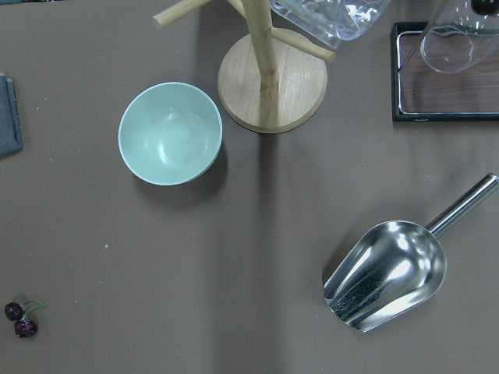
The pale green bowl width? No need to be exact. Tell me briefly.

Around 132 mm, I'd say.

